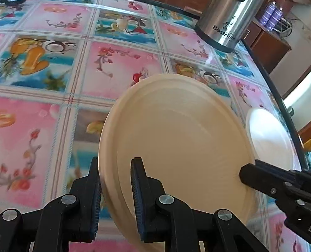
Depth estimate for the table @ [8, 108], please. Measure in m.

I'd estimate 0.181 m.

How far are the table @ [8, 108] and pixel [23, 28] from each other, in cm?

The distance is about 19.1 cm.

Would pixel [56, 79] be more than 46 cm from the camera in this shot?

No

